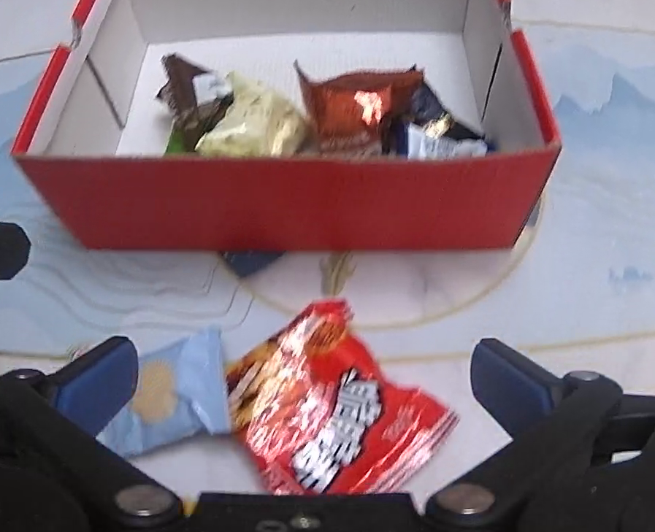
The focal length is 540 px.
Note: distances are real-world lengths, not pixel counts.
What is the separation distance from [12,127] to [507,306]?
412 millimetres

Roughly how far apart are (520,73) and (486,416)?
0.192 meters

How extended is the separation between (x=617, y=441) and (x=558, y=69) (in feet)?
1.314

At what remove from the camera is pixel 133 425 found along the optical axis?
0.276 metres

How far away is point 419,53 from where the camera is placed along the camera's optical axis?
1.347ft

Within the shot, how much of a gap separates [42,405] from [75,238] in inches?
11.98

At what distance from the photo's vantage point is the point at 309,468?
0.846ft

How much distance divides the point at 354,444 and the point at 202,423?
76 millimetres

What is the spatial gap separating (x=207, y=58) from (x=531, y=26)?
11.33 inches

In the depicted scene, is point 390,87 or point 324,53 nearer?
point 390,87

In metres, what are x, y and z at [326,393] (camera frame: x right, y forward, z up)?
(0.000, 0.272, -0.065)

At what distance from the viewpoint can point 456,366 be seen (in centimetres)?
30.3

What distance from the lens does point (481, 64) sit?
0.361 m

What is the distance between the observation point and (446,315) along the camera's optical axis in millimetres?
317

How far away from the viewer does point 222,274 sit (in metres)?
0.334

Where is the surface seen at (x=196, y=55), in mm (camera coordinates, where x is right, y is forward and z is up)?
(-109, 419, 174)

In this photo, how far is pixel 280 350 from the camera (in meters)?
0.282

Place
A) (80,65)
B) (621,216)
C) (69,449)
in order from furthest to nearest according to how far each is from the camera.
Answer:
(621,216), (80,65), (69,449)

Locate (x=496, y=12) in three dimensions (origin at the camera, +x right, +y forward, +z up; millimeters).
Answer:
(109, 308, 159)

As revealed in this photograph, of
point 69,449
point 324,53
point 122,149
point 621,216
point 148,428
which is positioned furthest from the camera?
point 324,53

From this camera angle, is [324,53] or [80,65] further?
[324,53]

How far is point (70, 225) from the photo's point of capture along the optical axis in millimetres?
309

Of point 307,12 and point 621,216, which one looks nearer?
point 621,216
